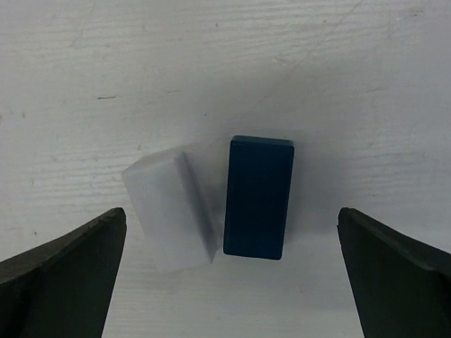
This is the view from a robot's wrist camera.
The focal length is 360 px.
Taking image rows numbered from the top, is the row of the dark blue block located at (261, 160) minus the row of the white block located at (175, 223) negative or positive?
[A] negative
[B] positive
[A]
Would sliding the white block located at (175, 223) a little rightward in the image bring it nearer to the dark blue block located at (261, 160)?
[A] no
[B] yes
[B]
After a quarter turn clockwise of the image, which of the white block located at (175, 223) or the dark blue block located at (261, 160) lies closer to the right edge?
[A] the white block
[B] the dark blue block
[B]
